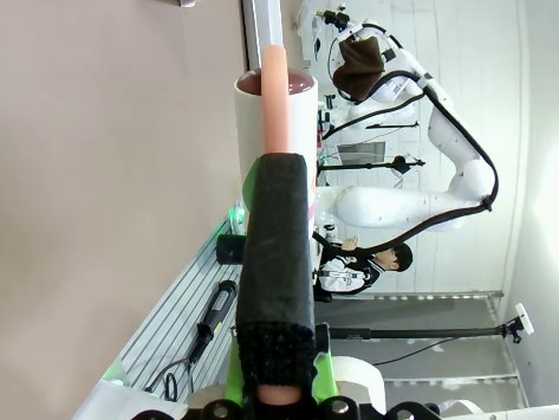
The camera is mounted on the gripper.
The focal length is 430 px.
The actual distance between the spot at (215,213) and the spot at (548,256) is close to 3291 millimeters.
The estimated distance from the spot at (26,404) to the spot at (144,307) is 189 millimeters.
Of the spot at (26,404) and the spot at (76,350), the lower depth value goes to the spot at (26,404).
From where the picture was taken, the spot at (552,336) is about 2784 millimeters away.
The range from the camera to the spot at (548,256) is 2990 millimeters.
The camera is separated from the spot at (215,213) by 650 millimeters.
The distance separating the spot at (444,311) and the spot at (552,336) is roughly 1410 millimeters.
